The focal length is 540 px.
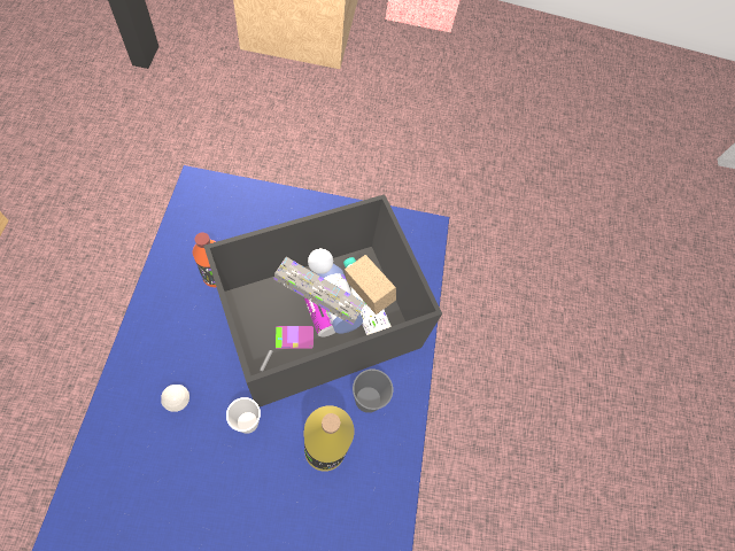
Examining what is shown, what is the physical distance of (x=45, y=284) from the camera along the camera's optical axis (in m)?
2.019

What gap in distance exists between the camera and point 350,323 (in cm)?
113.4

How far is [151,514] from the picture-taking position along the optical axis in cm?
106.0

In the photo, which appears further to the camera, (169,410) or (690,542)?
(690,542)

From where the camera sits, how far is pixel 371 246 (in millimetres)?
1368

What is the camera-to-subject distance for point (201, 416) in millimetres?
1151

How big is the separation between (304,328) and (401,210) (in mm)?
418

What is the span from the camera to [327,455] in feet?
3.005

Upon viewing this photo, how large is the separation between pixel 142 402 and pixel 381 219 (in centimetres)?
65.5

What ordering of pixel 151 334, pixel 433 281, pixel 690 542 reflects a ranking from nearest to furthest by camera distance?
pixel 151 334 < pixel 433 281 < pixel 690 542

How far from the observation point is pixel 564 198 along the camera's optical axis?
244.3cm

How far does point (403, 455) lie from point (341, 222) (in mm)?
526

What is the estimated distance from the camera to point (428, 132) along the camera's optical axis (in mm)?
2528

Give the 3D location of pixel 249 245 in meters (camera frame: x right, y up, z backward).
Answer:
(-0.248, 0.064, -1.131)

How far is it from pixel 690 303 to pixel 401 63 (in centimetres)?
174.1

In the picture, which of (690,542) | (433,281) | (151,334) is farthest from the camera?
(690,542)

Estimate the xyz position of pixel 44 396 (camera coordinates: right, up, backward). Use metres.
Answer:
(-1.112, -0.417, -1.845)

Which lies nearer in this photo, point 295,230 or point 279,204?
point 295,230

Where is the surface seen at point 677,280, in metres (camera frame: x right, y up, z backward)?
(1.333, -0.022, -2.312)

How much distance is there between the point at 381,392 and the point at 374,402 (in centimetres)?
3.1

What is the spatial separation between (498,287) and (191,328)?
136.2 cm

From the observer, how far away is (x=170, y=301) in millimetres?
1255

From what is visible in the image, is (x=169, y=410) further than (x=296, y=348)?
No
